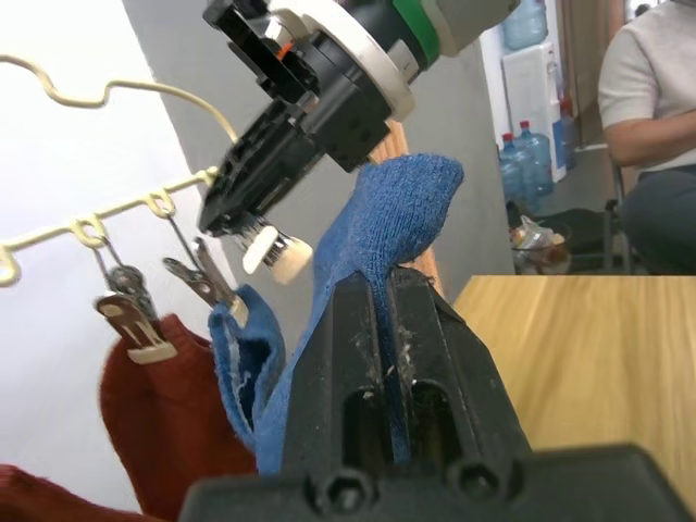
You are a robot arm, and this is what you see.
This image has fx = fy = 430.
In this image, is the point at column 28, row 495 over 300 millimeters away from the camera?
No

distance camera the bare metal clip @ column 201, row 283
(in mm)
Around 204 millimeters

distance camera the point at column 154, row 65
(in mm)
Around 885 millimeters

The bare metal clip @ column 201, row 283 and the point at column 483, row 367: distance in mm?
Around 165 millimeters

